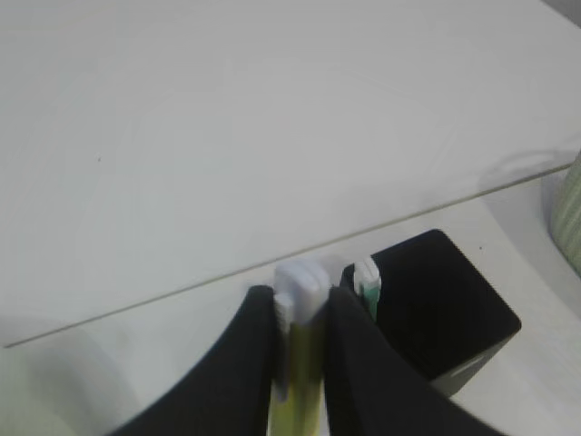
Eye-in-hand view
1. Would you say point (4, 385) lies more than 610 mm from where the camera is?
No
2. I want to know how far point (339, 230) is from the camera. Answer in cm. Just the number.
40.6
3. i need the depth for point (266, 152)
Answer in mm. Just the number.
465
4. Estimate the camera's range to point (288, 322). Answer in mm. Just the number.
105
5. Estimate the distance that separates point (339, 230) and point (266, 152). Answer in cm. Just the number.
12.0
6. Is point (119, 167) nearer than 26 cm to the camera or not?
No
